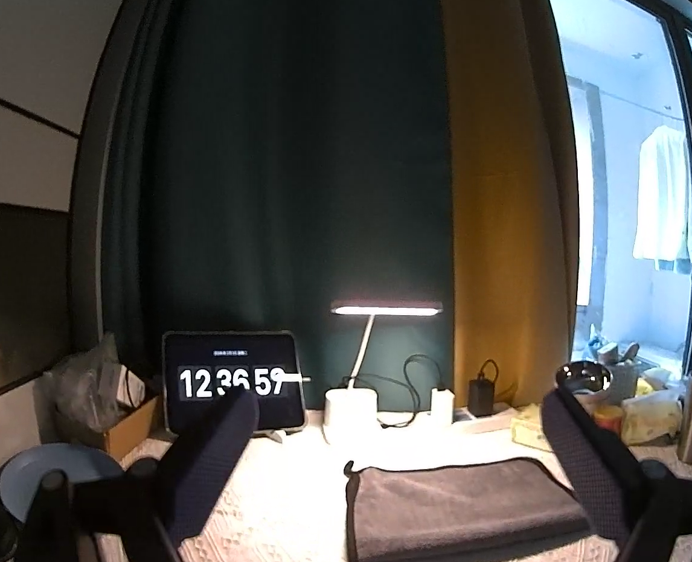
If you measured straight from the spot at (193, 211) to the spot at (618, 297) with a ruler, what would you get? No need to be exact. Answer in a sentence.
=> They're about 2615mm apart.
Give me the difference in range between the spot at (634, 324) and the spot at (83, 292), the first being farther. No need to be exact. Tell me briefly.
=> Just about 1481mm.
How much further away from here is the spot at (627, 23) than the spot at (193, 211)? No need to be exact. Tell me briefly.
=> Just about 850mm.
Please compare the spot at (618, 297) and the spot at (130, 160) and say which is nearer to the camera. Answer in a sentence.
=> It's the spot at (130, 160).
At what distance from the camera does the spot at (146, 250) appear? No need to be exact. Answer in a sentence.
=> It's 659mm away.
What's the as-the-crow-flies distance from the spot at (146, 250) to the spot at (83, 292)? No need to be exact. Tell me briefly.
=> About 157mm, straight-line.
